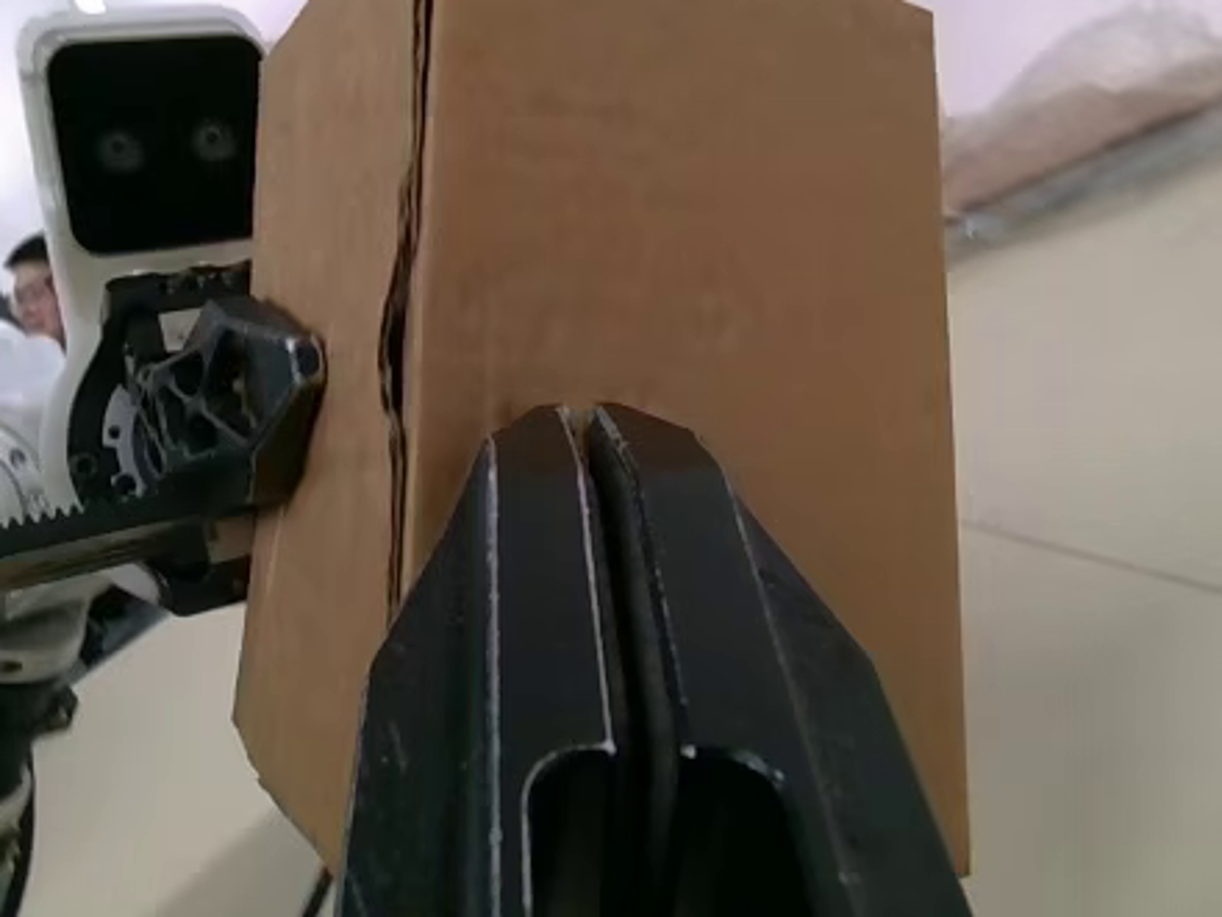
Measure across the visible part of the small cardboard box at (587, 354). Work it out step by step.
Actual size ≈ 7.2 cm
Endpoints: (329, 354), (945, 354)
Size in the image = 945 - 329 = 616 px
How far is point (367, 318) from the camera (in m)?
0.110
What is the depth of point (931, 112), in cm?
13.2
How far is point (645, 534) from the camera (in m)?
0.072
